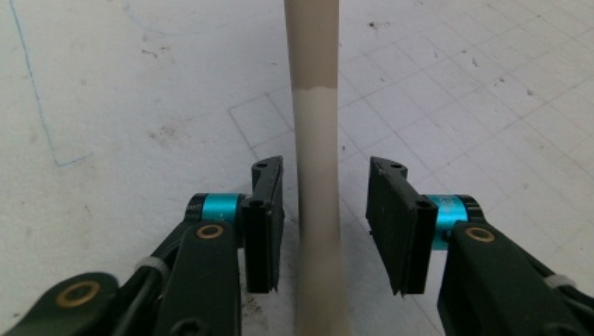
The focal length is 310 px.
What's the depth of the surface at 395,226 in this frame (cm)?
Roughly 7.7 centimetres from the viewpoint.
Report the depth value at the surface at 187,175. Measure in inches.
I'd say 4.7 inches.
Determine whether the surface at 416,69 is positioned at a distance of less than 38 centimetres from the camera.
yes
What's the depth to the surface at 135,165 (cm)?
I'd say 12.1 centimetres.
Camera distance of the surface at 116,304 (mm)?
About 52 millimetres from the camera.
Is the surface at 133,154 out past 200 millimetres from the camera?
no
